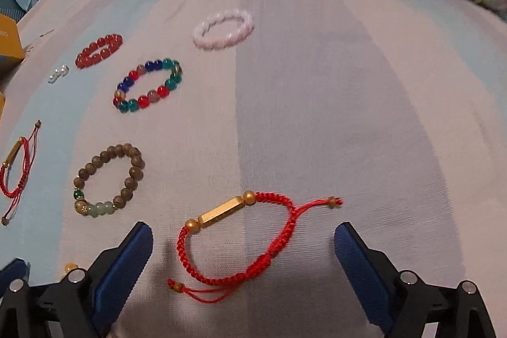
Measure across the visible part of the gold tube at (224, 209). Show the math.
Actual size ≈ 2.9 cm
Edge pixels: (199, 223), (243, 200)
Size in the image = √((243 − 199)² + (223 − 200)²) = 50 px
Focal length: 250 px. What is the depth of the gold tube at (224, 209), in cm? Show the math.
Distance = focal length × actual size / size in the image = 250 × 2.9 / 50 = 14.5 cm
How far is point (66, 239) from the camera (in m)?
0.143
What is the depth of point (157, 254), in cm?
13.5
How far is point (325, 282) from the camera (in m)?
0.119
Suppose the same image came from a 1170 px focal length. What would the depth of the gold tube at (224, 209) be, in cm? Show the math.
Distance = focal length × actual size / size in the image = 1170 × 2.9 / 50 = 67.9 cm
